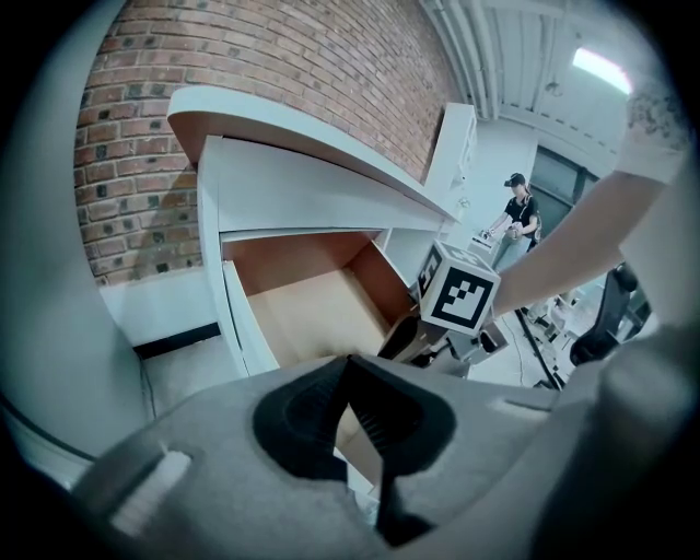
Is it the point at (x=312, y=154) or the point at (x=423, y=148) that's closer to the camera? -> the point at (x=312, y=154)
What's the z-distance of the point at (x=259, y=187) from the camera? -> about 126 millimeters
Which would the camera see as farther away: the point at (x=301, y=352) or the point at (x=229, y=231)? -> the point at (x=301, y=352)
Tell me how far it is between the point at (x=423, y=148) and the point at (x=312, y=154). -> about 1685 millimeters
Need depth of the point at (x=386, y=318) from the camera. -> about 388 millimeters
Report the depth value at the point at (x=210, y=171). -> about 89 millimeters
